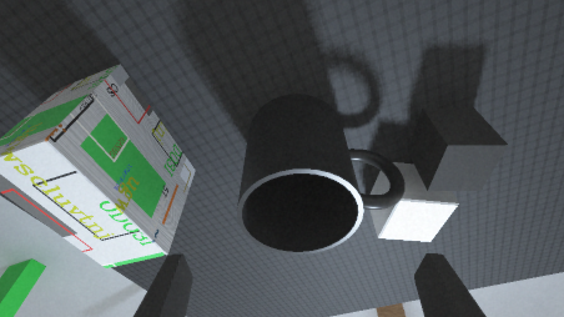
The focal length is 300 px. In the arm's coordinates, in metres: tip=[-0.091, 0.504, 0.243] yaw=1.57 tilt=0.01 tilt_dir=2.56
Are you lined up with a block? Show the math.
Block: at (413, 209)
Going straight down, the gripper lands at: (293, 76)
Error right in the picture ≈ 0.093 m
Error up in the picture ≈ -0.085 m
Picture right, in the arm's axes = (cos(yaw), sin(yaw)) = (cos(1.57), sin(1.57)) = (0.001, 1.000)
Picture up, in the arm's axes = (-sin(yaw), cos(yaw)) = (-1.000, 0.001)
Move = error right · picture right + error up · picture up = 0.093 · (0.001, 1.000) + (-0.085) · (-1.000, 0.001) = (0.085, 0.093) m
New position = tip + move = (-0.091, 0.504) + (0.085, 0.093) = (-0.006, 0.597) m
Distance to move = √(0.085² + 0.093²) = 0.126 m
Lined up (within 0.02 m)? 0.126 ≥ 0.02, so no
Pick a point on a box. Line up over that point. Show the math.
Box: at (95, 170)
Going straight down, the gripper lands at: (293, 76)
Error right in the picture ≈ -0.109 m
Error up in the picture ≈ -0.014 m
Picture right, in the arm's axes = (cos(yaw), sin(yaw)) = (cos(1.57), sin(1.57)) = (0.001, 1.000)
Picture up, in the arm's axes = (-sin(yaw), cos(yaw)) = (-1.000, 0.001)
Move = error right · picture right + error up · picture up = -0.109 · (0.001, 1.000) + (-0.014) · (-1.000, 0.001) = (0.014, -0.109) m
New position = tip + move = (-0.091, 0.504) + (0.014, -0.109) = (-0.077, 0.395) m
Distance to move = √(0.014² + (-0.109)²) = 0.110 m
Lined up before moving (within 0.02 m)? 0.110 ≥ 0.02, so no
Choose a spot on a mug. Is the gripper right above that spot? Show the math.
Mug: at (305, 199)
Going straight down, the gripper lands at: (293, 76)
Error right in the picture ≈ 0.009 m
Error up in the picture ≈ -0.085 m
Picture right, in the arm's axes = (cos(yaw), sin(yaw)) = (cos(1.57), sin(1.57)) = (0.001, 1.000)
Picture up, in the arm's axes = (-sin(yaw), cos(yaw)) = (-1.000, 0.001)
Move = error right · picture right + error up · picture up = 0.009 · (0.001, 1.000) + (-0.085) · (-1.000, 0.001) = (0.085, 0.009) m
New position = tip + move = (-0.091, 0.504) + (0.085, 0.009) = (-0.006, 0.513) m
Distance to move = √(0.085² + 0.009²) = 0.085 m
Lined up (within 0.02 m)? 0.085 ≥ 0.02, so no
